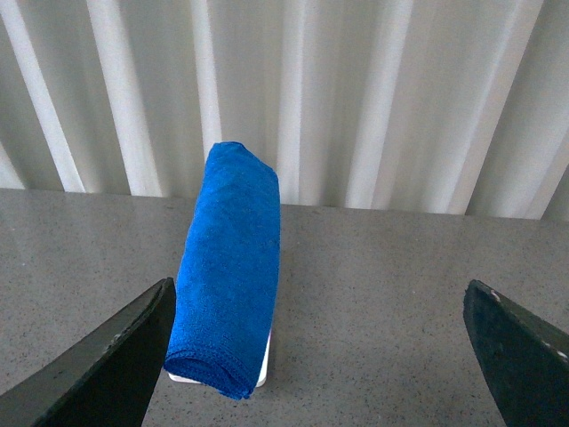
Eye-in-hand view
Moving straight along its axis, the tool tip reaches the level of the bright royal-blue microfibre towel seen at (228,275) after 16.2 cm.
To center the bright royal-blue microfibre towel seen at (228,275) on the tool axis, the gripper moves 5.7 cm to the left and 12.5 cm down.
